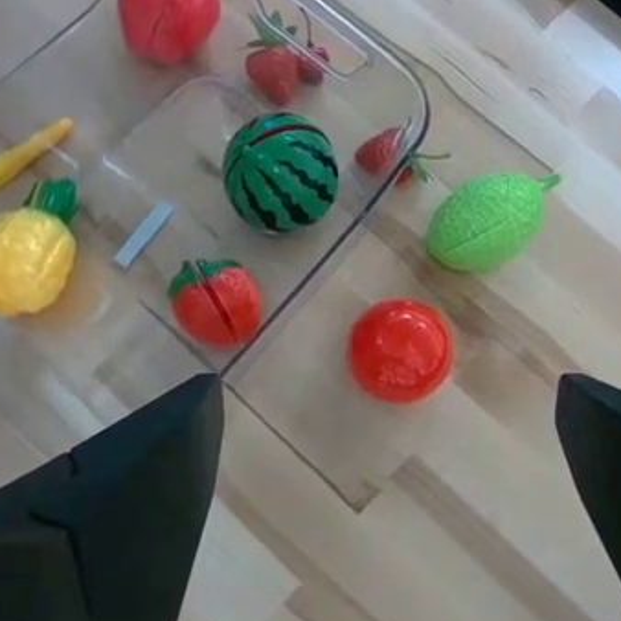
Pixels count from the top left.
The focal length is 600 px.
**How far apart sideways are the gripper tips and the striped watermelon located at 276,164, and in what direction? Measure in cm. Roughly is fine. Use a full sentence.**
The horizontal offset in the image from the tool tip to the striped watermelon located at 276,164 is 5 centimetres to the left.

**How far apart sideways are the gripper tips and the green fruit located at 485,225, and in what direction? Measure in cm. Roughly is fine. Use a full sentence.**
The horizontal offset in the image from the tool tip to the green fruit located at 485,225 is 6 centimetres to the right.

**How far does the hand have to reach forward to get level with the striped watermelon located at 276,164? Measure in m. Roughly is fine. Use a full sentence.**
Along the tool axis, the striped watermelon located at 276,164 sits beyond the tool tip by 0.21 metres.

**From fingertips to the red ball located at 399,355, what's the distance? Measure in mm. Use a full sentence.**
Measured at the fingertips, my distance to the red ball located at 399,355 is 188 millimetres.

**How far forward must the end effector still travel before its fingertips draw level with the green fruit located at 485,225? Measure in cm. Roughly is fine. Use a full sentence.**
Only counting the approach direction, the green fruit located at 485,225 is forward of the fingertip plane by 21 centimetres.

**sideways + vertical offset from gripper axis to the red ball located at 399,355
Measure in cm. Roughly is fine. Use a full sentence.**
To center the red ball located at 399,355 on the tool axis, the gripper moves 1 centimetre to the right and 8 centimetres down.

